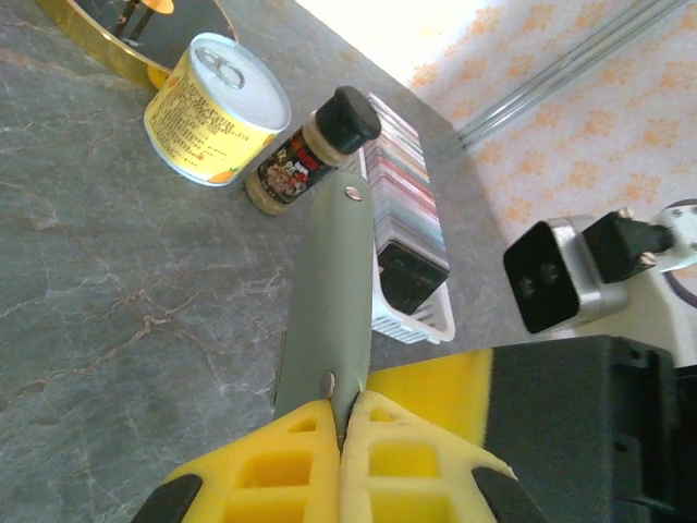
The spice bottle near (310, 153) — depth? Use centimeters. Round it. 29 cm.
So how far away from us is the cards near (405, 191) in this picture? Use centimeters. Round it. 39 cm.
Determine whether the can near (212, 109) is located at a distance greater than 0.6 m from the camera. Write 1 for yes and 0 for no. 0
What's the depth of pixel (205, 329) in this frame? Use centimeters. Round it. 24 cm.
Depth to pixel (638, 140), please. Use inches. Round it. 28 in.
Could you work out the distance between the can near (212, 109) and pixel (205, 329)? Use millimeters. 127 mm.
